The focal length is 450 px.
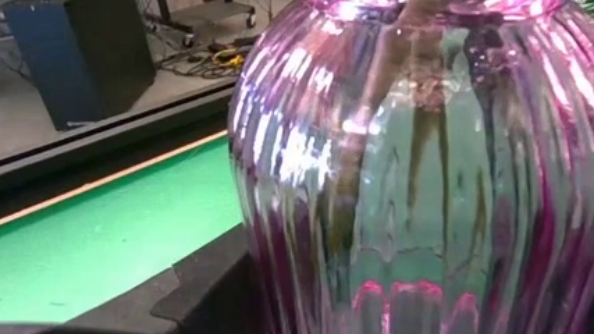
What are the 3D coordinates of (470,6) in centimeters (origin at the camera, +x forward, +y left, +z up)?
(5.7, -2.3, 2.2)

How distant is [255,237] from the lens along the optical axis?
0.076 metres

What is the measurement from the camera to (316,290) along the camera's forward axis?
0.230 feet

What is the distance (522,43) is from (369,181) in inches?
1.10

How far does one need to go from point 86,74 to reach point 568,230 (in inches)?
81.80

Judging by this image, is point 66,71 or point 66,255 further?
point 66,71

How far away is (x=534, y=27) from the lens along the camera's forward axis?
0.189 ft

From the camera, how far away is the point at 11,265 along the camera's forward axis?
0.606ft

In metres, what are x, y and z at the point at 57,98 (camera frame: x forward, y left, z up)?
(2.002, 0.983, 0.289)

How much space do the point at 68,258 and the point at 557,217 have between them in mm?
176

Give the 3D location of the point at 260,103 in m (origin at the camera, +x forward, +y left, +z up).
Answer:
(0.070, 0.005, 0.010)

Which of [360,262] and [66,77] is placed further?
[66,77]

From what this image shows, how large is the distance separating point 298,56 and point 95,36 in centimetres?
211.6

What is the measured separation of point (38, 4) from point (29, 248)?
1.892m

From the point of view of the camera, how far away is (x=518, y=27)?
0.188 ft

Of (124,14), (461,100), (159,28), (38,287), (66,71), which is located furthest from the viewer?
(159,28)

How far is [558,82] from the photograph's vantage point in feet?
0.186

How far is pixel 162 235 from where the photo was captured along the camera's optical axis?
0.613 feet

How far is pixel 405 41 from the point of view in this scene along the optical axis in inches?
2.32

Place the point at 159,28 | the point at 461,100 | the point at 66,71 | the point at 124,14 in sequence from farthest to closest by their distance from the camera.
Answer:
the point at 159,28, the point at 124,14, the point at 66,71, the point at 461,100

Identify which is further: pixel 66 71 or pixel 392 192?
pixel 66 71

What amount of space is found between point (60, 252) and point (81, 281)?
2.2 centimetres

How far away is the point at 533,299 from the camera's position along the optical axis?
6.2 cm
